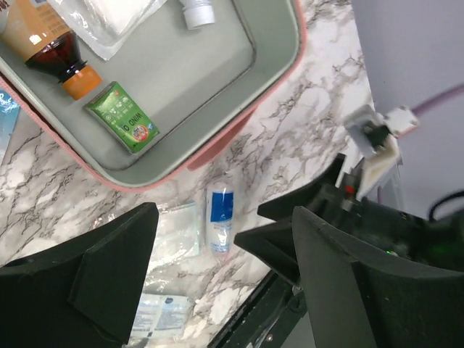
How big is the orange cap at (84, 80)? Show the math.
Actual size ≈ 2.8 cm
Opposite edges: (68, 93), (96, 72)
Size in the image = √((96 − 68)² + (93 − 72)²) = 35 px
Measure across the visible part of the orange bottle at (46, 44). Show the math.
Actual size ≈ 4.0 cm
Opposite edges: (25, 63), (67, 27)
Size in the image = √((67 − 25)² + (63 − 27)²) = 55 px
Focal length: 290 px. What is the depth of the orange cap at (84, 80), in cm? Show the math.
Depth = focal length × actual size ÷ size in the image = 290 × 2.8 ÷ 35 = 23.2 cm
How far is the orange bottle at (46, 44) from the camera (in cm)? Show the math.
Depth = focal length × actual size ÷ size in the image = 290 × 4.0 ÷ 55 = 21.1 cm
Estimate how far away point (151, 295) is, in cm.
32.1
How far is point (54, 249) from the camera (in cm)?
8.6
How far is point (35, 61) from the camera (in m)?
0.20
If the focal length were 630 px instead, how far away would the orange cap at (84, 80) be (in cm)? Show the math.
Depth = focal length × actual size ÷ size in the image = 630 × 2.8 ÷ 35 = 50.4 cm
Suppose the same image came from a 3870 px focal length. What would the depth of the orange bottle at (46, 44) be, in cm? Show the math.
Depth = focal length × actual size ÷ size in the image = 3870 × 4.0 ÷ 55 = 281.5 cm
